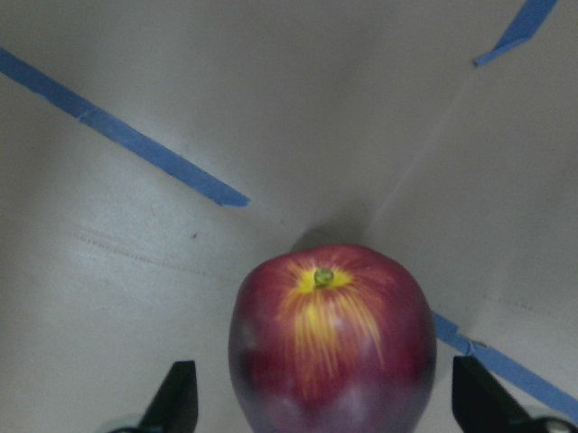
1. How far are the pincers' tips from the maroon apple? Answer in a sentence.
The maroon apple is 4.4 centimetres away.
